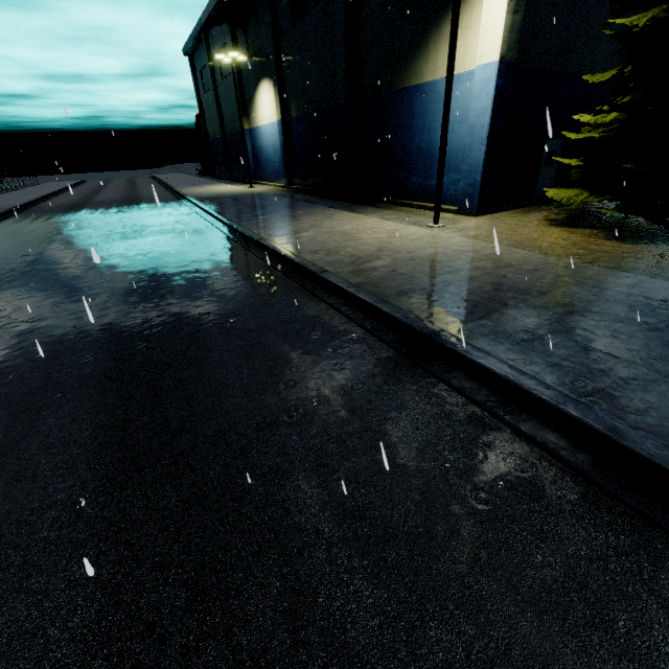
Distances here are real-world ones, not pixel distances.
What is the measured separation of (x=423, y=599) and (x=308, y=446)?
171cm

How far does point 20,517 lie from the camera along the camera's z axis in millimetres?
3088

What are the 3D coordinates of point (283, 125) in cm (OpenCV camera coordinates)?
(-415, -1707, 2738)

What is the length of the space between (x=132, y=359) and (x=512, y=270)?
788 centimetres

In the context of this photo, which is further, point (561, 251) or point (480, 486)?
point (561, 251)

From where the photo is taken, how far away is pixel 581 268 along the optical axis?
7492 millimetres

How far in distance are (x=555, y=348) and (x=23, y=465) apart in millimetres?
6651

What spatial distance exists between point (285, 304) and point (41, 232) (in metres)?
16.8

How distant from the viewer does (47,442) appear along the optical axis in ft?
12.8

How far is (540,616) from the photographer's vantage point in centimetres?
227

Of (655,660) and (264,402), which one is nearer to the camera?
(655,660)

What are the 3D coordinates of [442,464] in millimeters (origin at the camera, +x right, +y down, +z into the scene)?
(1093, 1315, 3379)

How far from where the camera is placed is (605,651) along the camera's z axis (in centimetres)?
209

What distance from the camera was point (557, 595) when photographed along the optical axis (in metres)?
2.37

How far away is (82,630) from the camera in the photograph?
2.32m

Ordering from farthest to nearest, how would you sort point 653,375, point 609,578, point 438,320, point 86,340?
point 86,340 → point 438,320 → point 653,375 → point 609,578

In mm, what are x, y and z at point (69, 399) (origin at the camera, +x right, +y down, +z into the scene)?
(-3648, 900, 4605)

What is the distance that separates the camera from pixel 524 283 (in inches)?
269

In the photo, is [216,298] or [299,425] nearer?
[299,425]

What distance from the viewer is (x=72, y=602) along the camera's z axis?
247 centimetres

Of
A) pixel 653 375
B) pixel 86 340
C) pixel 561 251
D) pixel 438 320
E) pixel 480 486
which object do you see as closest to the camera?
pixel 480 486

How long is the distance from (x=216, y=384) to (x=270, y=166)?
33458 mm

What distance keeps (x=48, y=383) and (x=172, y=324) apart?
2.12m
